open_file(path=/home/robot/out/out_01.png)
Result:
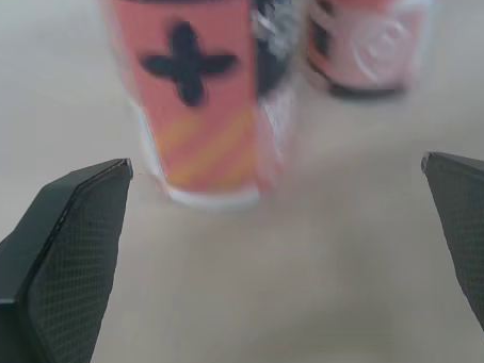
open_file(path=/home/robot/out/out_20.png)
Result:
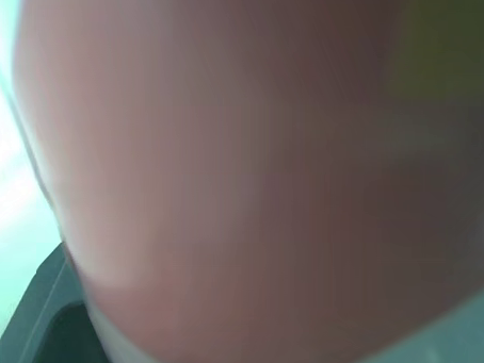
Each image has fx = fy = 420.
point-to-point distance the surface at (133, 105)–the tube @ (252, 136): 2.7 cm
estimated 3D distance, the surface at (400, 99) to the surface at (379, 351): 4.1 cm
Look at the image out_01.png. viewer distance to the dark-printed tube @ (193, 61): 12.3 cm
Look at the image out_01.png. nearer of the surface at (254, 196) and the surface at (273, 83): the surface at (273, 83)
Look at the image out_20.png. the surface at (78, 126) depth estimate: 9.6 cm
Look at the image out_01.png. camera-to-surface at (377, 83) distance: 20.1 cm
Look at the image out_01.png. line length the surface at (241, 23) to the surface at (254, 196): 7.3 cm
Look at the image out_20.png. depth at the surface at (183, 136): 7.6 cm
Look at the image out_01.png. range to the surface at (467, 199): 8.5 cm
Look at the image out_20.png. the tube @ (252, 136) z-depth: 7.0 cm
